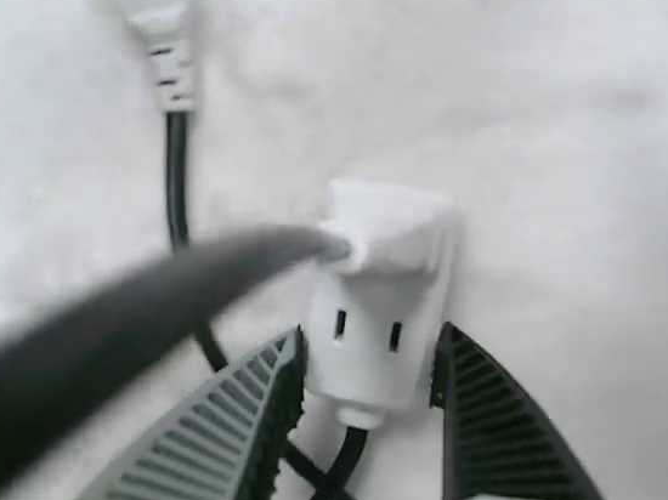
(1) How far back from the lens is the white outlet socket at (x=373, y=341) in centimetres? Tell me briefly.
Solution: Around 12.0 centimeters.
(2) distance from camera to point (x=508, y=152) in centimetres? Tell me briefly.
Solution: 11.7 centimeters.
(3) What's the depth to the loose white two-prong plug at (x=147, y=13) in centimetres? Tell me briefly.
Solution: 12.1 centimeters from the camera.
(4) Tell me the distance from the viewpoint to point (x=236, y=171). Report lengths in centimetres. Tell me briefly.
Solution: About 12.6 centimeters.
